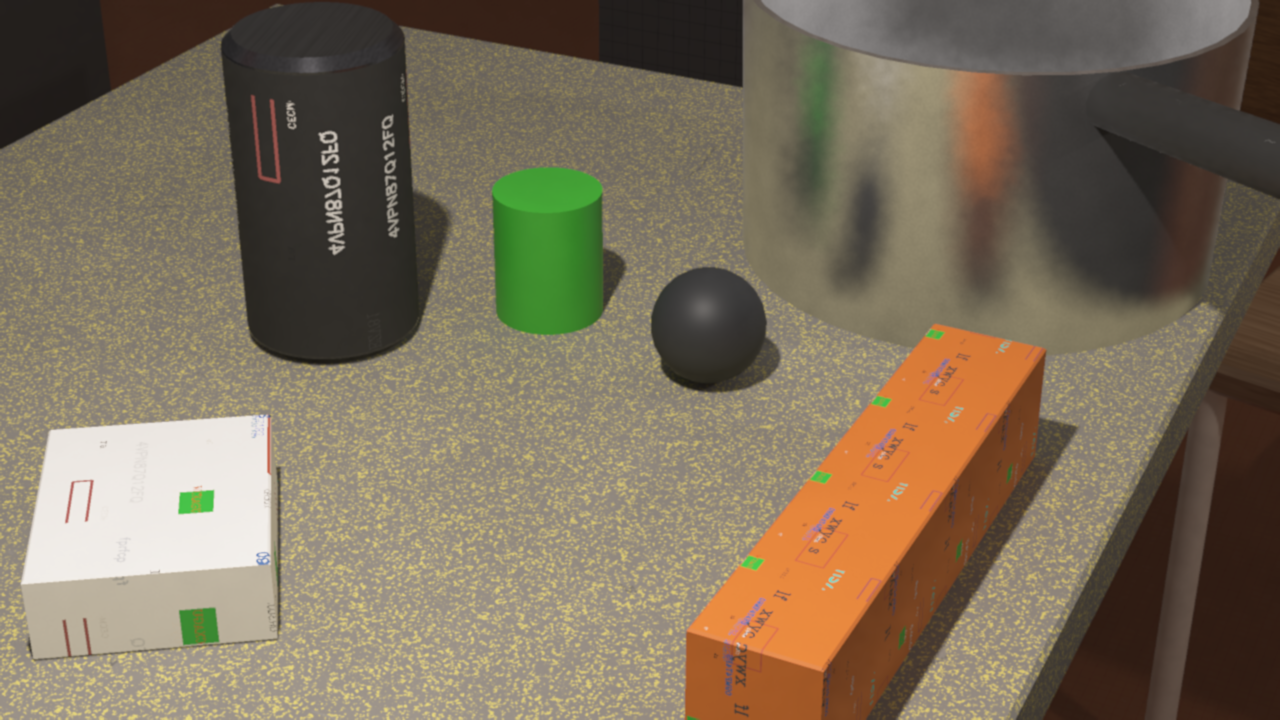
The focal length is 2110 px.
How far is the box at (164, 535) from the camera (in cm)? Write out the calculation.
True span ~ 7.4 cm
Endpoints: (28, 545), (277, 528)
Span in the image = sqrt((277 - 28)**2 + (545 - 528)**2) = 250 px
Distance = focal length * true span / span in the image = 2110 * 7.4 / 250 = 62.5 cm
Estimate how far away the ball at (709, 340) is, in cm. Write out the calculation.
True span ~ 4.2 cm
Endpoints: (709, 267), (709, 382)
Span in the image = 382 - 267 = 115 px
Distance = focal length * true span / span in the image = 2110 * 4.2 / 115 = 77.1 cm
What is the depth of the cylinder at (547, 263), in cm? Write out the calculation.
True span ~ 6.5 cm
Endpoints: (547, 167), (547, 334)
Span in the image = 334 - 167 = 167 px
Distance = focal length * true span / span in the image = 2110 * 6.5 / 167 = 82.1 cm
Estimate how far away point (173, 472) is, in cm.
67.3
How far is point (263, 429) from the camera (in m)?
0.696
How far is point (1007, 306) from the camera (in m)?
0.790
